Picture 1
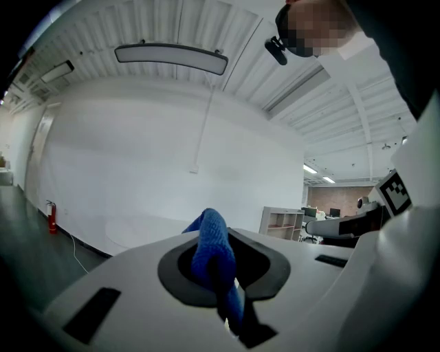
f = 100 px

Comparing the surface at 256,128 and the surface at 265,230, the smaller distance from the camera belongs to the surface at 265,230.
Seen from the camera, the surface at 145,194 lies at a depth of 0.9 metres.
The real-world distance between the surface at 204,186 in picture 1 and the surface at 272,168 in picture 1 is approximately 1.0 metres.
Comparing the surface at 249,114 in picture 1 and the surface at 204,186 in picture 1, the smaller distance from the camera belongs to the surface at 204,186 in picture 1.
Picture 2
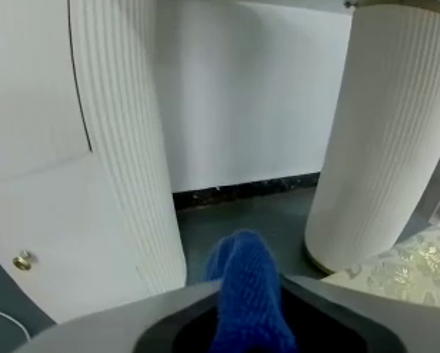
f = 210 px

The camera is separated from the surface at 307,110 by 0.8 metres.
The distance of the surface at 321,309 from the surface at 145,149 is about 0.3 metres.
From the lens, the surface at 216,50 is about 0.6 metres away.
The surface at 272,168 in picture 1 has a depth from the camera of 1.4 metres.
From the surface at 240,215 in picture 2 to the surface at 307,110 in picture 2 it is 0.5 metres.
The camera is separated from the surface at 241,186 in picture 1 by 1.3 metres.
